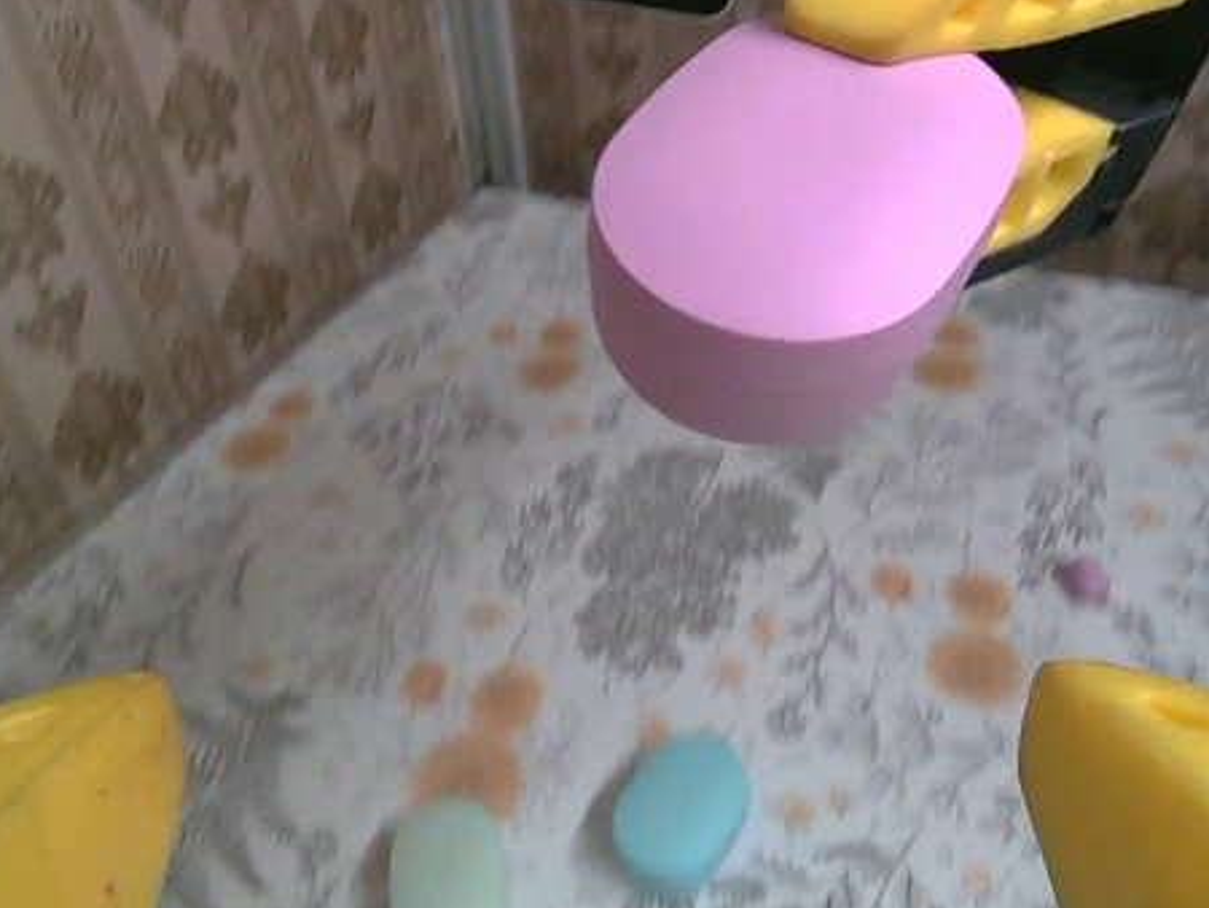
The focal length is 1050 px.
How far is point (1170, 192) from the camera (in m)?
0.697
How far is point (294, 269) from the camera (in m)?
0.744
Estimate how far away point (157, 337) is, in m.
0.642
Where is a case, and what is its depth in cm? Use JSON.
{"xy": [796, 253], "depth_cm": 10.5}
